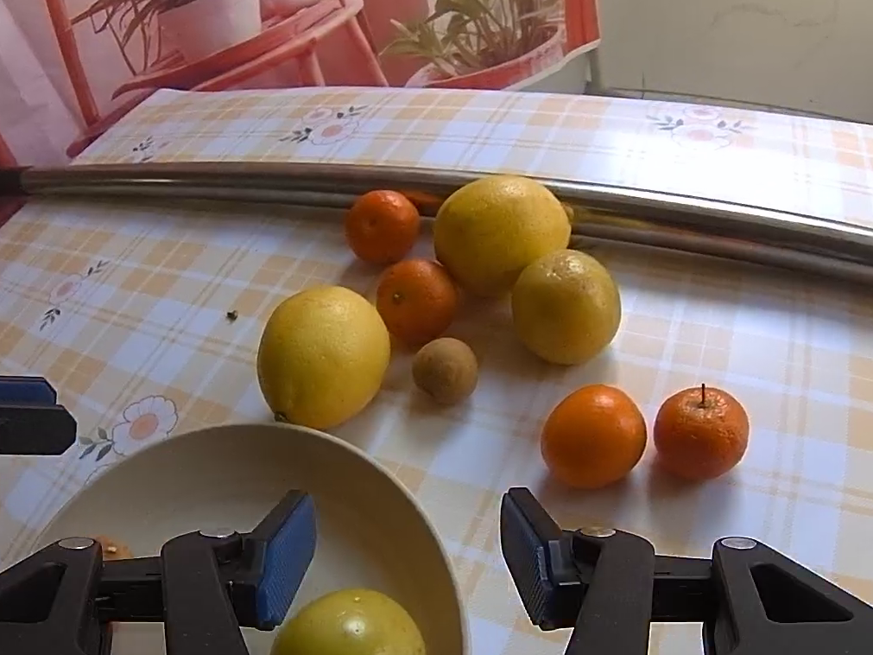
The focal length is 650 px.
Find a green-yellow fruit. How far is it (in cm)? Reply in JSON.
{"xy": [325, 342], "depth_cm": 25.1}
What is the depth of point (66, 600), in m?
0.069
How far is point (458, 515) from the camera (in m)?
0.240
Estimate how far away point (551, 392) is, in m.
0.267
